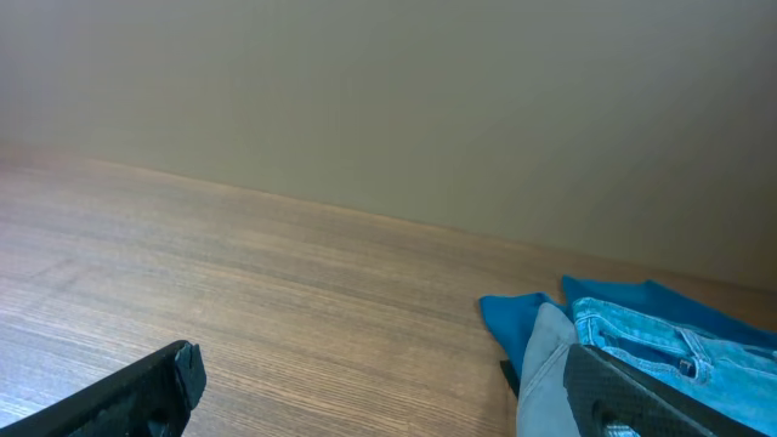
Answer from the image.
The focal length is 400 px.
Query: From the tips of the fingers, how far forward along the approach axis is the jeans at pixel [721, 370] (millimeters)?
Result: 187 mm
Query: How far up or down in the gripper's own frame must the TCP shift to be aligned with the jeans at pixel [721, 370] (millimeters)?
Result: 194 mm down
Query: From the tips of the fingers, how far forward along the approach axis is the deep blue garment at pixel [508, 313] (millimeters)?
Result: 276 mm
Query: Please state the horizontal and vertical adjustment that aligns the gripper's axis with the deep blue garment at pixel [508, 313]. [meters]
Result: 0.133 m right, 0.203 m down
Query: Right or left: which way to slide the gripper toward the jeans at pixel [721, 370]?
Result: right
